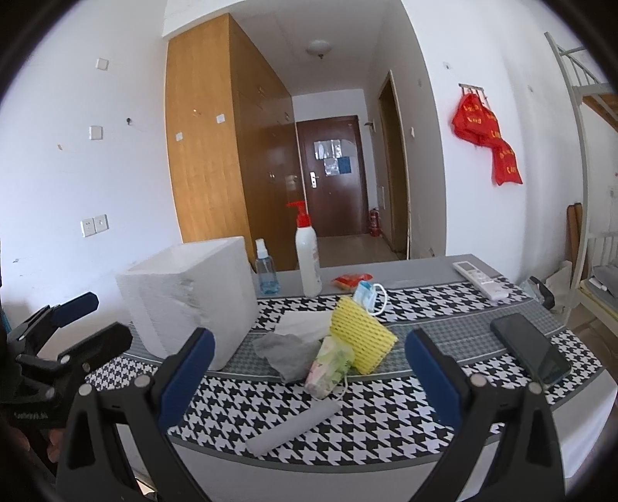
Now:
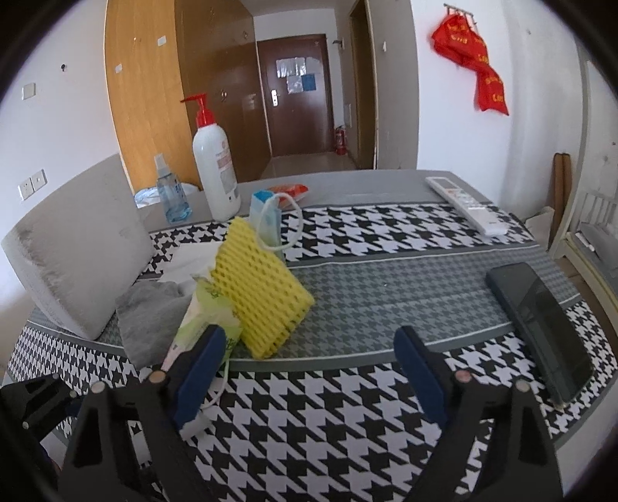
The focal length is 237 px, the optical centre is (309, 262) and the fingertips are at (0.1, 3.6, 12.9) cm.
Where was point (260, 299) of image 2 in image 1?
[365, 340]
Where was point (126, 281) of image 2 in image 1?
[244, 332]
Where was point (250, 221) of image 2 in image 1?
[355, 298]
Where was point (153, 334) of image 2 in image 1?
[297, 361]
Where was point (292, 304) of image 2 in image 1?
[386, 341]
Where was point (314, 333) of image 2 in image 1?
[393, 360]
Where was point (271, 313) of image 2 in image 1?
[374, 347]
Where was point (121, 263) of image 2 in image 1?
[242, 318]
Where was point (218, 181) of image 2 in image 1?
[312, 268]
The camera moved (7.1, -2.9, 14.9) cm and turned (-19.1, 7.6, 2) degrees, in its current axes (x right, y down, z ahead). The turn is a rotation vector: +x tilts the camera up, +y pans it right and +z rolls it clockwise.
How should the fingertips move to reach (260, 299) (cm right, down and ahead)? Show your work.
Match in image 1: (365, 340)
Lens distortion: too large to triangulate
Depth ≈ 16.7 cm
Right of the camera ≈ -3.6 cm
Down from the camera ≈ 2.7 cm
From the fingertips = (right, down, depth) - fingertips = (-3.6, 2.7, 16.7) - (0.1, 3.6, 12.9) = (-3.7, -0.9, 3.8) cm
Would closing now pinch that exact spot? no
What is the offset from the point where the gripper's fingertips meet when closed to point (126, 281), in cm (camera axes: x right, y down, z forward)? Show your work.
Match in image 1: (244, 332)
Lens distortion: too large to triangulate
Depth ≈ 23.5 cm
Right of the camera ≈ -23.4 cm
Down from the camera ≈ 2.4 cm
From the fingertips = (right, down, depth) - fingertips = (-23.4, 2.4, 23.5) - (0.1, 3.6, 12.9) = (-23.5, -1.2, 10.6) cm
Would closing now pinch that exact spot? no
